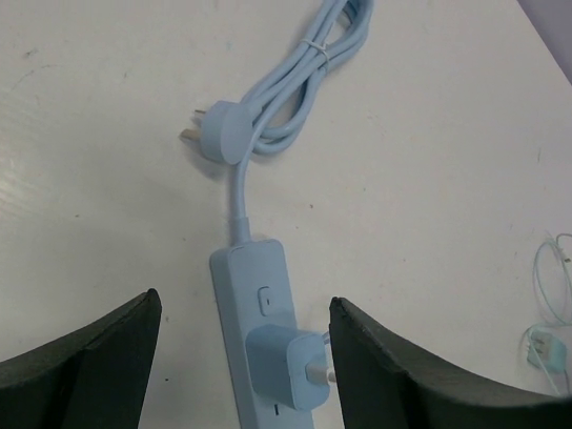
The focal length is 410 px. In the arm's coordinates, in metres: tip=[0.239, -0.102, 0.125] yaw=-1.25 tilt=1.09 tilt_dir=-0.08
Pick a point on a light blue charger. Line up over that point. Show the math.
Light blue charger: pixel (288, 368)
Where the gripper would land: (132, 295)
Offset right in the picture ≈ 0.062 m
Offset up in the picture ≈ -0.038 m
Picture right, in the arm's axes = (cos(yaw), sin(yaw)) = (cos(-1.25), sin(-1.25)) = (0.315, -0.949)
Picture up, in the arm's axes = (-sin(yaw), cos(yaw)) = (0.949, 0.315)
Move = offset right × picture right + offset up × picture up = 0.062 × (0.315, -0.949) + (-0.038) × (0.949, 0.315) = (-0.017, -0.071) m
Goal = tip + move = (0.239, -0.102) + (-0.017, -0.071) = (0.222, -0.173) m
Distance to move = √((-0.017)² + (-0.071)²) = 0.073 m
Lined up already (within 0.02 m)? 0.073 ≥ 0.02, so no
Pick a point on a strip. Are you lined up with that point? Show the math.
Strip: pixel (251, 276)
Where the gripper would land: (132, 295)
Offset right in the picture ≈ 0.065 m
Offset up in the picture ≈ 0.013 m
Picture right, in the arm's axes = (cos(yaw), sin(yaw)) = (cos(-1.25), sin(-1.25)) = (0.315, -0.949)
Picture up, in the arm's axes = (-sin(yaw), cos(yaw)) = (0.949, 0.315)
Move = offset right × picture right + offset up × picture up = 0.065 × (0.315, -0.949) + 0.013 × (0.949, 0.315) = (0.033, -0.058) m
Goal = tip + move = (0.239, -0.102) + (0.033, -0.058) = (0.272, -0.160) m
Distance to move = √(0.033² + (-0.058)²) = 0.067 m
Lined up (within 0.02 m)? 0.067 ≥ 0.02, so no
